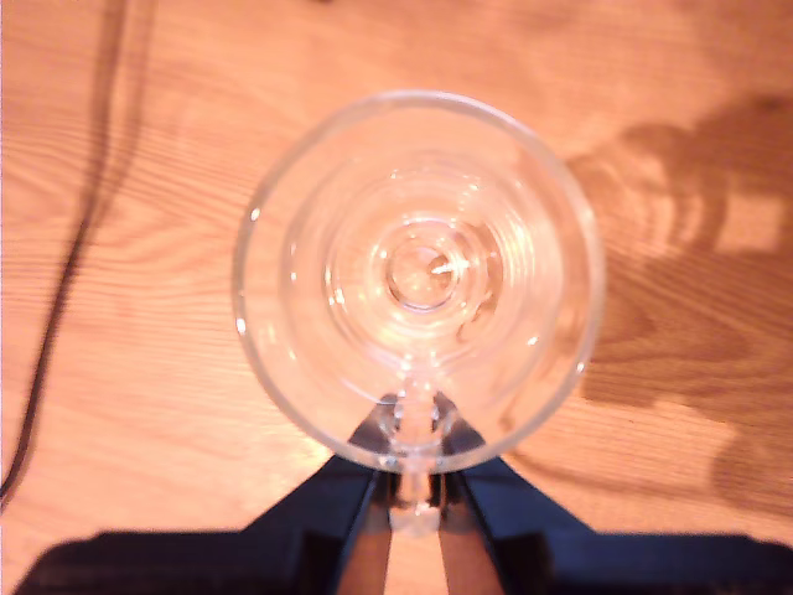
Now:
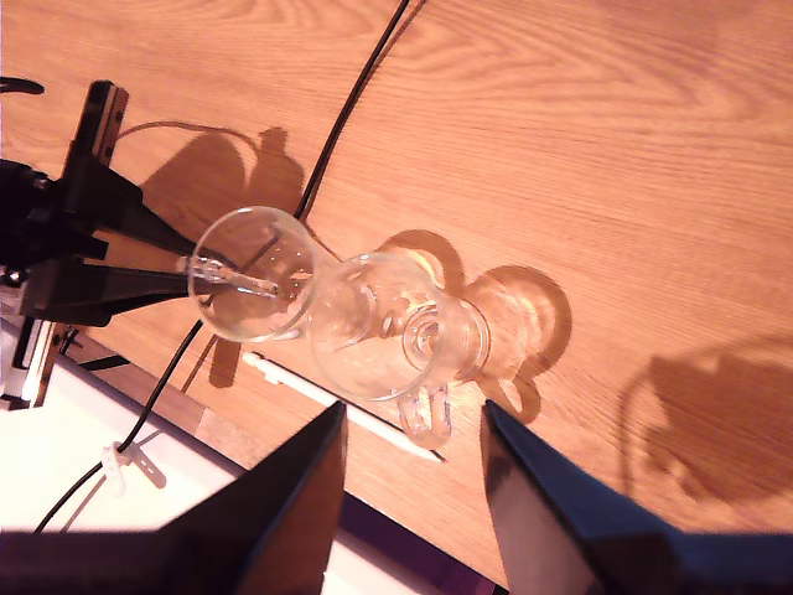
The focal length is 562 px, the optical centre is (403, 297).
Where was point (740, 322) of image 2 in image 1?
hidden
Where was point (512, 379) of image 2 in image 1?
out of view
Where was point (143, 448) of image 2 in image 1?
out of view
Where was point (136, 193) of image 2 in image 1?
out of view
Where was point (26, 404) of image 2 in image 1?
out of view
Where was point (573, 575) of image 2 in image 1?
on the gripper
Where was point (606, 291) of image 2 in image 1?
hidden
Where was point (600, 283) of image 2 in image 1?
hidden
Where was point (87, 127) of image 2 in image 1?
out of view
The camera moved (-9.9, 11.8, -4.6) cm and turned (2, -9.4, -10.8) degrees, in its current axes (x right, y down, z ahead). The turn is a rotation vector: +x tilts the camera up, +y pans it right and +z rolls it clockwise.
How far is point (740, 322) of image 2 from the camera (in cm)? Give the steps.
In image 1: hidden, so can't triangulate
Estimated depth ≈ 28.8 cm
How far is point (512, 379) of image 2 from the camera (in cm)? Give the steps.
In image 1: out of view, so can't triangulate
Estimated depth ≈ 32.3 cm
